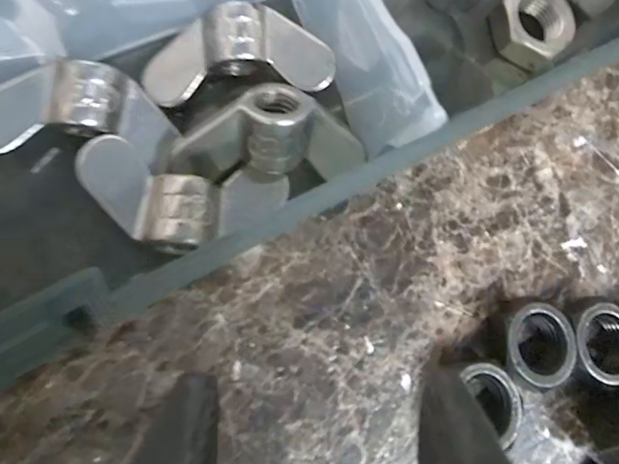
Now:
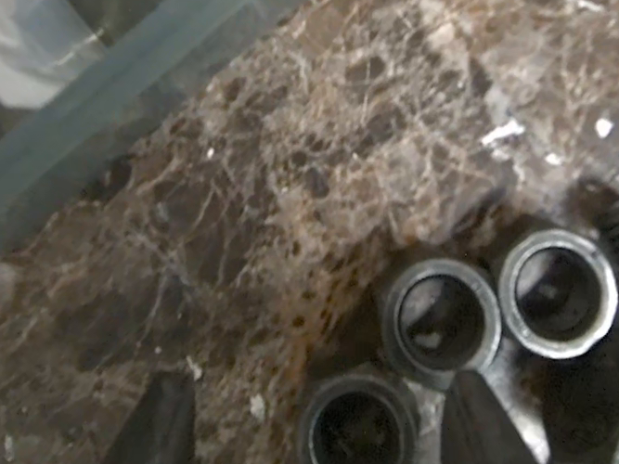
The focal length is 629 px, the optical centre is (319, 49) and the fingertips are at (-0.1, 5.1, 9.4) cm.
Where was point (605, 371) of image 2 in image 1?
out of view
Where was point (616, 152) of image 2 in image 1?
out of view
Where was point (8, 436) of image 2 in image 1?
[238, 361]
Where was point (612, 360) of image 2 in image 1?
out of view
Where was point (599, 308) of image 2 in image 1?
out of view
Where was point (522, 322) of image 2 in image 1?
[587, 356]
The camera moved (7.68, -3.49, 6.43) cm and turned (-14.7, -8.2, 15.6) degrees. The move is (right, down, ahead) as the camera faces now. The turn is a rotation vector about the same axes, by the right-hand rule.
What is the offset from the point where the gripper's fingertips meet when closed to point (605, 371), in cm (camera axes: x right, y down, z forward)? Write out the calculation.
Same point in image 1: out of view, so can't triangulate
Depth ≈ 10.4 cm
Right of the camera ≈ 4.7 cm
Down from the camera ≈ 5.0 cm
From the fingertips = (right, down, depth) − fingertips = (4.7, 5.0, 10.4) − (-0.1, 5.1, 9.4) = (4.8, -0.1, 1.0) cm
Would the fingertips close on that exact spot? maybe
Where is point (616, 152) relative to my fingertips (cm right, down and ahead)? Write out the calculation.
Same point in image 1: out of view, so can't triangulate
Depth ≈ 12.3 cm
Right of the camera = (x − centre x) × depth / focal length = (616 − 319) × 12.3 / 629 = 5.8 cm
Down from the camera = (y − centre y) × depth / focal length = (152 − 49) × 12.3 / 629 = 2.0 cm
From the fingertips = (right, down, depth) − fingertips = (5.8, 2.0, 12.3) − (-0.1, 5.1, 9.4) = (5.9, -3.1, 2.9) cm
Would the fingertips close on that exact spot? no
